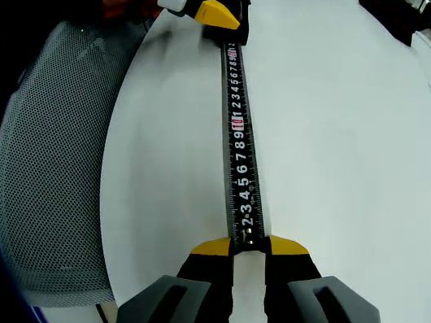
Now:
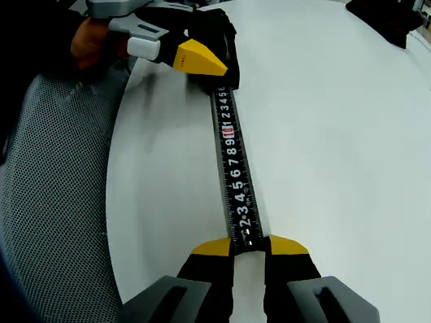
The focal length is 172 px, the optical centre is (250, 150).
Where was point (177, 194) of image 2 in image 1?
[177, 124]
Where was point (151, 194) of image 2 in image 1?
[152, 124]
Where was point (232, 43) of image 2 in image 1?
[245, 8]
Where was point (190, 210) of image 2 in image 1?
[187, 139]
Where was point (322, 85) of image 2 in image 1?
[323, 56]
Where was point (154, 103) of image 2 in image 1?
[169, 53]
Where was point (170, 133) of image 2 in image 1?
[180, 76]
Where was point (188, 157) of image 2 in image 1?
[193, 95]
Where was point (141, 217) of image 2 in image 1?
[137, 146]
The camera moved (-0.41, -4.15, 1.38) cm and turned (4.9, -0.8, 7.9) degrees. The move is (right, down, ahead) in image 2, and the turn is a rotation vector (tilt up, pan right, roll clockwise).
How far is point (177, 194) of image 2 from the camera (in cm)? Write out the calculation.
In image 1: (177, 124)
Lens distortion: too large to triangulate
Depth ≈ 14.4 cm
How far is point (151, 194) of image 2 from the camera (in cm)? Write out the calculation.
In image 1: (152, 124)
Lens distortion: too large to triangulate
Depth ≈ 14.5 cm
